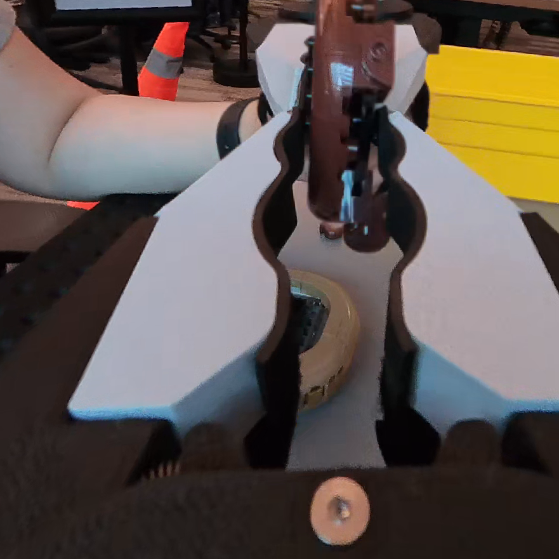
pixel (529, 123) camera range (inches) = 16.1
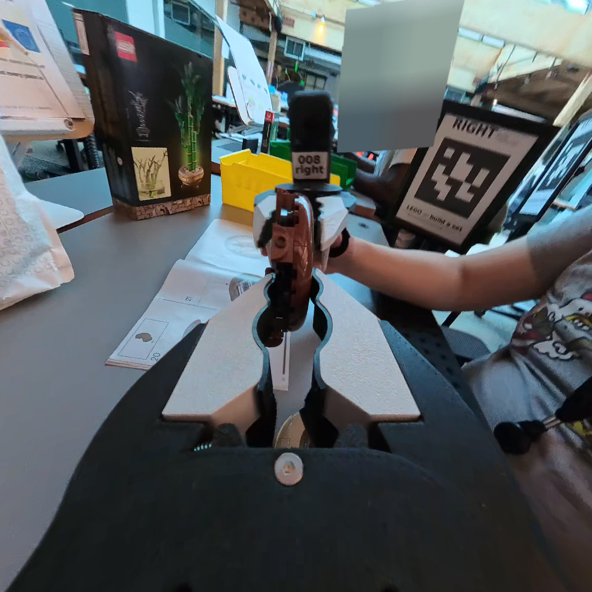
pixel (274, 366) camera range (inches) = 10.8
